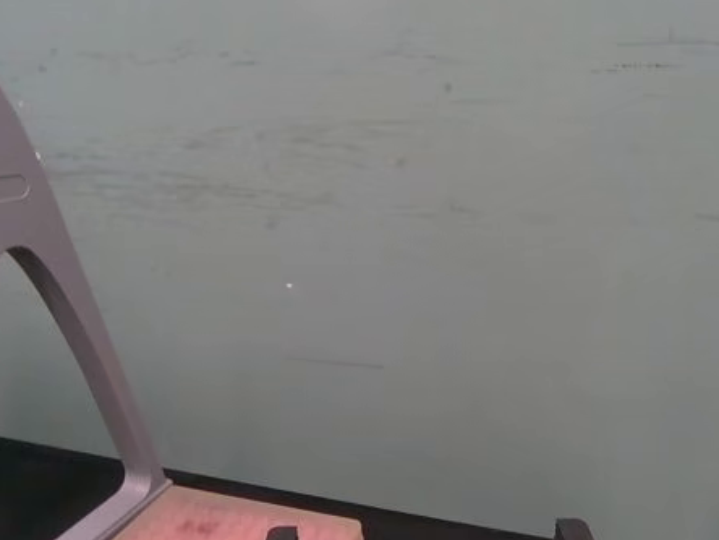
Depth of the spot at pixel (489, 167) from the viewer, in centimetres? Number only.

60.9

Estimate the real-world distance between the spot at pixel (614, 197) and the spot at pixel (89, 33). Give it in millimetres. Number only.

566

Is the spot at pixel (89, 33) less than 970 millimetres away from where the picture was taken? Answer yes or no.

Yes.

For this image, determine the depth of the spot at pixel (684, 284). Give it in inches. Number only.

22.6

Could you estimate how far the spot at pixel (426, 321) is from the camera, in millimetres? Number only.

669

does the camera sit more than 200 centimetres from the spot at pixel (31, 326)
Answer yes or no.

No.

